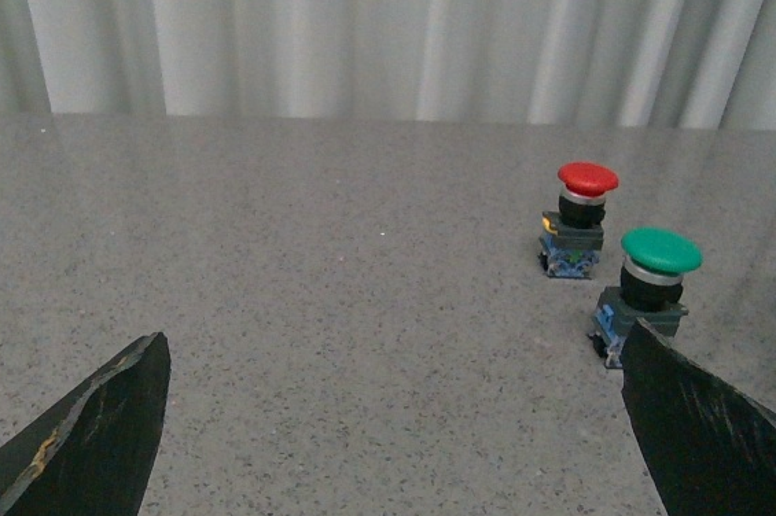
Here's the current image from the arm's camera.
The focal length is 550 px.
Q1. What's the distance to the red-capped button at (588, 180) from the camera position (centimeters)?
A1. It's 35.4 centimeters away.

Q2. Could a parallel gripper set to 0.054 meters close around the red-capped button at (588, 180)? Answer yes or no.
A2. yes

